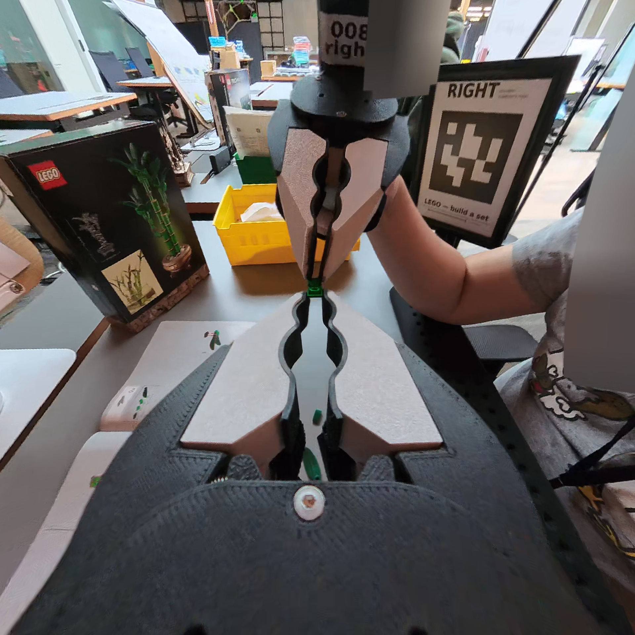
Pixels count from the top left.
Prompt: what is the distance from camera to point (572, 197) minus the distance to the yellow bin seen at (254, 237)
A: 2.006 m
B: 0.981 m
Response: B

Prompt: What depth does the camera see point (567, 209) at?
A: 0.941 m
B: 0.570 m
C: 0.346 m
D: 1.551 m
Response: D

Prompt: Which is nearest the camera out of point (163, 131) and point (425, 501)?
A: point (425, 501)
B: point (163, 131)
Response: A

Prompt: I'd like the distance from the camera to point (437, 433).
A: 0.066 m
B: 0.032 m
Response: A

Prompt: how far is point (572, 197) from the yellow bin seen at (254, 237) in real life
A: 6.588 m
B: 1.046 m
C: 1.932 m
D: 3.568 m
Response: C

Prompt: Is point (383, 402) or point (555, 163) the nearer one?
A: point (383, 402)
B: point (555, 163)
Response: A

